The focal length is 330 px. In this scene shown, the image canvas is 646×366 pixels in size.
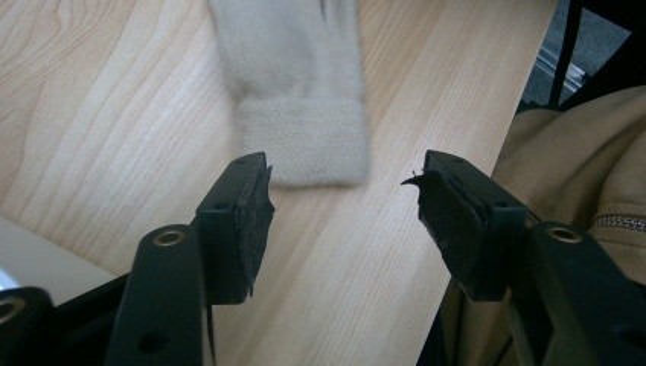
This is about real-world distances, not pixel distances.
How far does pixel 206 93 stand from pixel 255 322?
135mm

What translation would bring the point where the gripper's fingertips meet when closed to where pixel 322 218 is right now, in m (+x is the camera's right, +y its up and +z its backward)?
(-0.010, -0.019, -0.084)

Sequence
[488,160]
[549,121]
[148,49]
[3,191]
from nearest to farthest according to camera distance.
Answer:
1. [3,191]
2. [148,49]
3. [488,160]
4. [549,121]

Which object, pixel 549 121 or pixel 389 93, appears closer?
pixel 389 93

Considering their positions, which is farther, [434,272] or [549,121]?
[549,121]

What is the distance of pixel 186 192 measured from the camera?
18.4 cm

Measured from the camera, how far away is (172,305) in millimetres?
56

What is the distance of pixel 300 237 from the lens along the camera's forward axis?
7.52 inches

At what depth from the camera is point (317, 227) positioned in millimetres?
194

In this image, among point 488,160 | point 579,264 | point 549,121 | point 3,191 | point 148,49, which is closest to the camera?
point 579,264

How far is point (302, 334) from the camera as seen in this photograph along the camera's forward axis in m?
0.18

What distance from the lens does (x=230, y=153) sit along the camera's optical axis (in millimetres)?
194

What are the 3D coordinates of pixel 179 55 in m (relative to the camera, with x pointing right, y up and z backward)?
(-0.089, 0.078, -0.202)

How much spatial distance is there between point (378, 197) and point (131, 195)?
5.54 inches

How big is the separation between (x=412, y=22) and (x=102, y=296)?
24.9cm

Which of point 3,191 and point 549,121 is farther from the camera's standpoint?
point 549,121

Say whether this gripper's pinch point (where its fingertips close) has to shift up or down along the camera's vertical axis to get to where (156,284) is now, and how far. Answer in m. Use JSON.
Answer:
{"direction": "down", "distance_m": 0.017}

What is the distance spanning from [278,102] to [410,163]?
93mm

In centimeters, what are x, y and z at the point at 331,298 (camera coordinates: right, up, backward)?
(0.5, -6.5, -18.6)

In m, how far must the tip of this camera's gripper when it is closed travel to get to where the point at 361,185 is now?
0.10

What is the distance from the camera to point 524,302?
71mm

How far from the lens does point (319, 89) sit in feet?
0.66

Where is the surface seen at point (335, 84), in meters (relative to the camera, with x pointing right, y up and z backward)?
(0.008, 0.061, -0.206)

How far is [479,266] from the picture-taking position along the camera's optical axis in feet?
0.26

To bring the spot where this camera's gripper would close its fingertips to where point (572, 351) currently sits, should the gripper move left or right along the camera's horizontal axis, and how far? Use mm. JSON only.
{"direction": "right", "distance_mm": 29}

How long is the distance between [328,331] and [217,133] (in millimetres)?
130

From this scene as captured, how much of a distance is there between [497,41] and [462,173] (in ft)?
0.70
